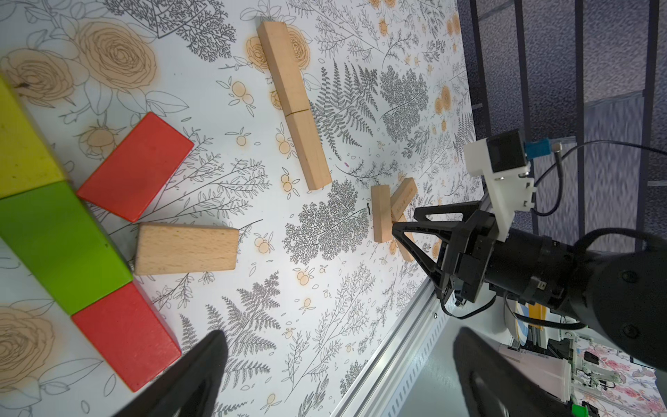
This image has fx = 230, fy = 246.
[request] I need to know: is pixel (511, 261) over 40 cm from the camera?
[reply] no
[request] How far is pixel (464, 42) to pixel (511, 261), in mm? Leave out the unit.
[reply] 604
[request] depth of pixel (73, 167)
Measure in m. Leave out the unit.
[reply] 0.142
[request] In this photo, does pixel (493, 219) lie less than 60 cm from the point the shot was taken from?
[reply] yes
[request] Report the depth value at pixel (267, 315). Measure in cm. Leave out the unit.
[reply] 22.6
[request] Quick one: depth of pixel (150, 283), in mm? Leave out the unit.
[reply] 167
